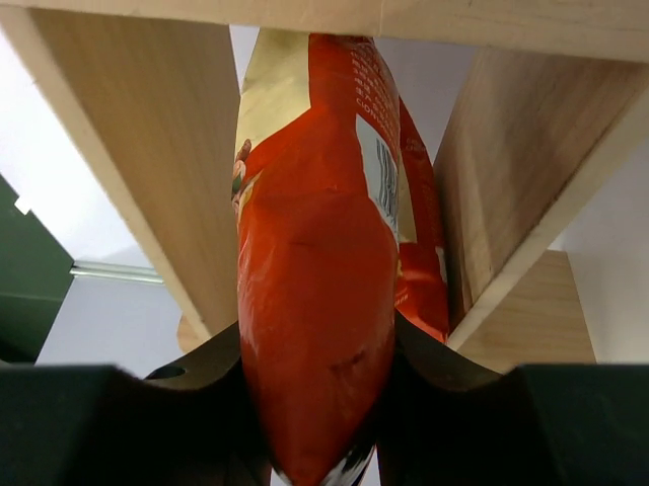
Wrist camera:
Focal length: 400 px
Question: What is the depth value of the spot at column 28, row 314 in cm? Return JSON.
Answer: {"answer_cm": 145.3}

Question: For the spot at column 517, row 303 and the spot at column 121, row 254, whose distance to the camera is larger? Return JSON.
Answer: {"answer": "spot at column 121, row 254"}

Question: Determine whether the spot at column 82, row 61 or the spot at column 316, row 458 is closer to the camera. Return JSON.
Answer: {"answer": "spot at column 316, row 458"}

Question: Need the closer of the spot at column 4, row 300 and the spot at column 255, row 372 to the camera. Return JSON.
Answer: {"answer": "spot at column 255, row 372"}

